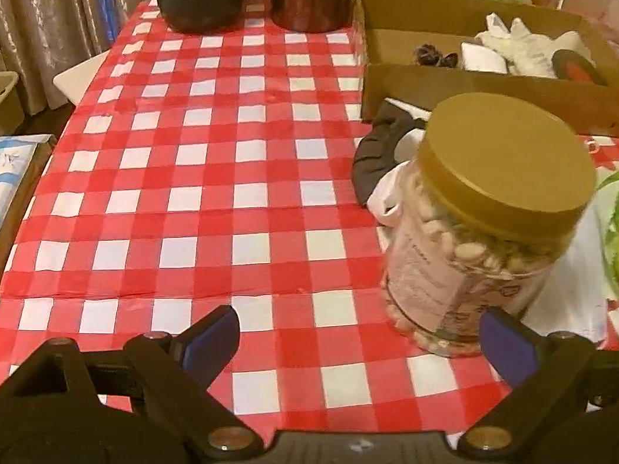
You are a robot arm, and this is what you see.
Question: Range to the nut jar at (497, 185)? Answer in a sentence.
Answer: In this image, the depth of the nut jar at (497, 185) is roughly 18.4 centimeters.

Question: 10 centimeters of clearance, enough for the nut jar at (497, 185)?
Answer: yes

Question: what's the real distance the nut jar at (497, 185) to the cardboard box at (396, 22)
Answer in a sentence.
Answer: The distance separating the nut jar at (497, 185) and the cardboard box at (396, 22) is roughly 43.7 centimeters.

